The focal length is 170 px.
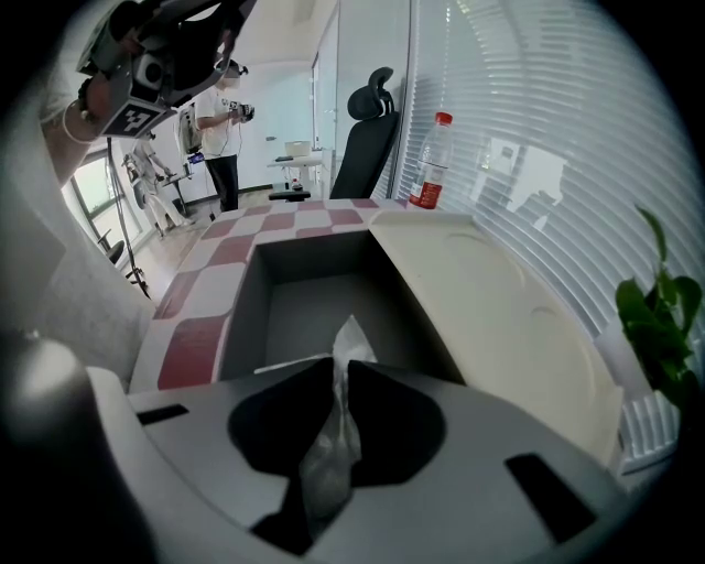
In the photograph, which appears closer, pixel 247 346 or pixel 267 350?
pixel 247 346

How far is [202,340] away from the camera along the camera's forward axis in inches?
5.20

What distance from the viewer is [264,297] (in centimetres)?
15.3

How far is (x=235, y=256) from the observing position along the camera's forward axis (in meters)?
0.231

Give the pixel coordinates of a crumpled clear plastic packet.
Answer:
[329,441]

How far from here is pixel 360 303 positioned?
171 mm

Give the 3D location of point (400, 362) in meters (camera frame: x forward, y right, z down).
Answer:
(0.127, 0.047, 0.070)

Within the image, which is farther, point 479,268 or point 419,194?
point 419,194

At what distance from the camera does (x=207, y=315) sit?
0.503ft

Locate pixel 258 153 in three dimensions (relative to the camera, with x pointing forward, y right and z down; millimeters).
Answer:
(2696, -1753, -2595)

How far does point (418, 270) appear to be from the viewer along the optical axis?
0.109 meters

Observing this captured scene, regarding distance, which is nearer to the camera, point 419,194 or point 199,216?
point 419,194

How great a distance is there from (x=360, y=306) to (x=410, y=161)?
63.6 centimetres

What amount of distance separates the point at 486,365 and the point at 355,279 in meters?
0.148

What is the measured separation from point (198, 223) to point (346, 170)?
2853 mm

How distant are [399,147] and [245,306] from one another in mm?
756

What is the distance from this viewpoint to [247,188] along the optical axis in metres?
3.131

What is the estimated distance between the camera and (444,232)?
149mm
